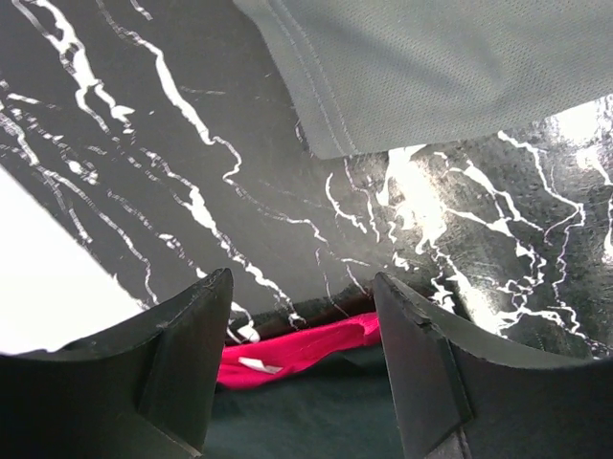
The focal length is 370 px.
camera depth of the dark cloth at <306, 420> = 0.248 m
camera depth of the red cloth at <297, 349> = 0.269 m
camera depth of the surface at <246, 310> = 0.273 m
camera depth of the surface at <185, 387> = 0.094 m
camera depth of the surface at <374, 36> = 0.158 m
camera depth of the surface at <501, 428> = 0.057 m
